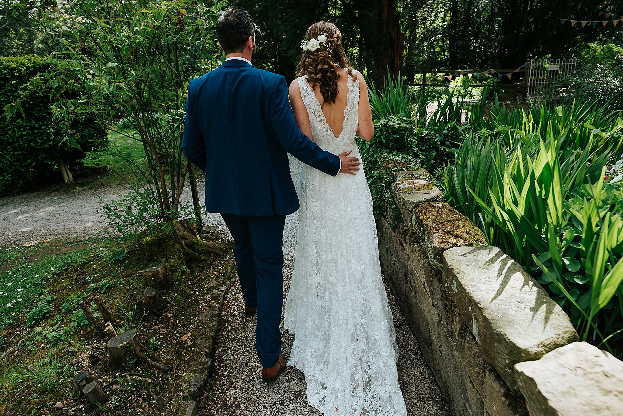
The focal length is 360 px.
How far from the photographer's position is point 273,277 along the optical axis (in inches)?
83.9

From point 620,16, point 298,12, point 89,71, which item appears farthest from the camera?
point 620,16

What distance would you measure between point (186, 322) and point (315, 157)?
155 cm

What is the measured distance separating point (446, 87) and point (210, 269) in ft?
27.6

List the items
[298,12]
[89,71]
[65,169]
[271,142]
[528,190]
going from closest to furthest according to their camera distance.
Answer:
1. [528,190]
2. [271,142]
3. [89,71]
4. [65,169]
5. [298,12]

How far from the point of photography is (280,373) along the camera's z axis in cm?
224

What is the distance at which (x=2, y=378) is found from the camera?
201 centimetres

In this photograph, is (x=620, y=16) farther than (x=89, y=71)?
Yes

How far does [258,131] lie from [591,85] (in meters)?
7.83

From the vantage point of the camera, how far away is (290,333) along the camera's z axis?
2576 mm

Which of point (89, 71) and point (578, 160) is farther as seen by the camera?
point (89, 71)

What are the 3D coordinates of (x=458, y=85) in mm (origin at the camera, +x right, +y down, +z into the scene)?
(3362, -2789, 8281)

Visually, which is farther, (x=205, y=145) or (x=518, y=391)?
(x=205, y=145)

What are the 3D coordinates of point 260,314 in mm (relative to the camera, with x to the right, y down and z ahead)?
(-294, 616, 2107)

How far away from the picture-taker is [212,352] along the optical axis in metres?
2.36

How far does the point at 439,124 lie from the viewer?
11.8 ft

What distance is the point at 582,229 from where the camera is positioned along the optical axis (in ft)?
4.75

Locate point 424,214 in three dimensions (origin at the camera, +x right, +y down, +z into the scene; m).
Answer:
(0.68, 0.04, 2.19)

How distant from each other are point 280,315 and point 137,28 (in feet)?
7.12

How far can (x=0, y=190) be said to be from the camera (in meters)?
6.55

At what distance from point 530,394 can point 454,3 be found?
57.3 feet

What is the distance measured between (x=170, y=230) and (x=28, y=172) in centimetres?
516

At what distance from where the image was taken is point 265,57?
12289 mm
